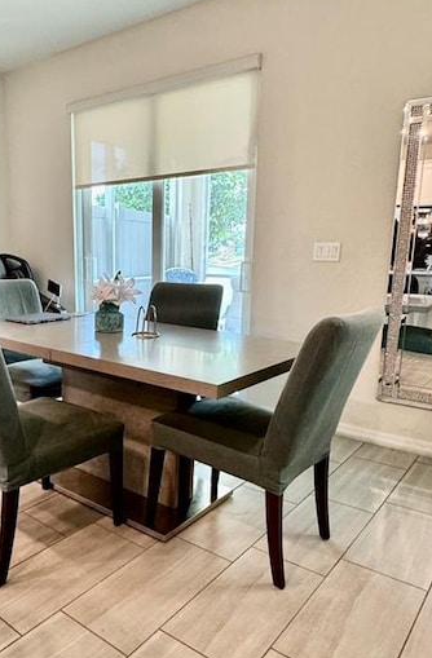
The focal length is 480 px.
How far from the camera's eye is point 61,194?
4225 mm

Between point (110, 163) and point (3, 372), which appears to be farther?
point (110, 163)

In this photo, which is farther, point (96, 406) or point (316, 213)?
point (316, 213)

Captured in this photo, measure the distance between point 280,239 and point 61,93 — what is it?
7.99 ft

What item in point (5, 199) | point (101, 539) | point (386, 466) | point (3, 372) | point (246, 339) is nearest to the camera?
point (3, 372)

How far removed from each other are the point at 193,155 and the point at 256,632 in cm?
291

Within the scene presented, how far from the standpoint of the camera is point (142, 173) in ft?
12.0

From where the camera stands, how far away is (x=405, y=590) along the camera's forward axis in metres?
1.63

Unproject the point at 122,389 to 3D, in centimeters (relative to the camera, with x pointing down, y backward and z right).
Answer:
(28, -214, -43)

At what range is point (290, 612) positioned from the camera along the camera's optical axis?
4.93 ft

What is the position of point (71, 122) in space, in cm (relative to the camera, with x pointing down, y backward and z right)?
(-172, -403, -122)

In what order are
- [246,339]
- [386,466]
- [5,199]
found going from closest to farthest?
[246,339] < [386,466] < [5,199]

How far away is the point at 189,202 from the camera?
3.62m

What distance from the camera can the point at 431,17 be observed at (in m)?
2.52

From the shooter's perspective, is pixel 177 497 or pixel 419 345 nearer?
pixel 177 497

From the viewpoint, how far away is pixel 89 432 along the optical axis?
1750 mm

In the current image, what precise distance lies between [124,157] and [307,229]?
1654mm

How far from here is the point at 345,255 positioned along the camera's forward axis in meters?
2.85

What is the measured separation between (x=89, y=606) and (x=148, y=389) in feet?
2.81

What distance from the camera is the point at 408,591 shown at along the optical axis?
64.1 inches

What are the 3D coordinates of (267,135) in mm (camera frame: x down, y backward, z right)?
(-1193, -3044, 305)

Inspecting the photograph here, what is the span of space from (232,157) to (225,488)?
210cm

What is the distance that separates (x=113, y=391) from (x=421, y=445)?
5.77 feet
